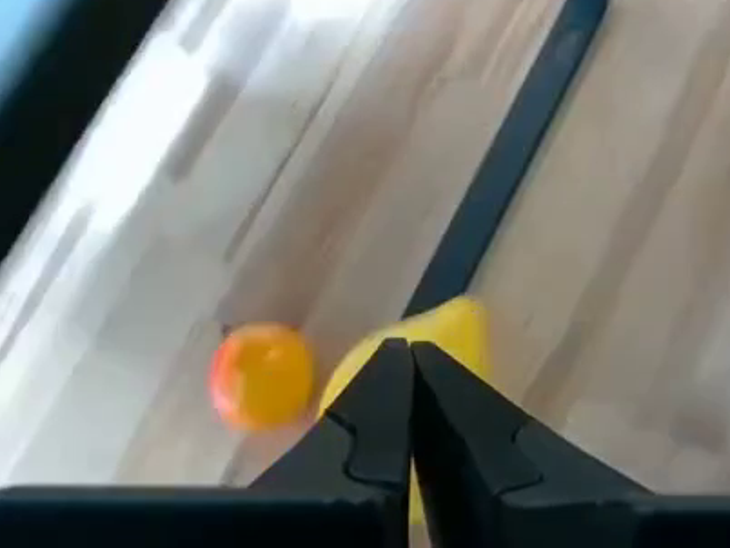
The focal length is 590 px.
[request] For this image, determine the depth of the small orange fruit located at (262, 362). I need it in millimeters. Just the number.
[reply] 176
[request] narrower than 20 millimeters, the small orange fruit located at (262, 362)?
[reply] no
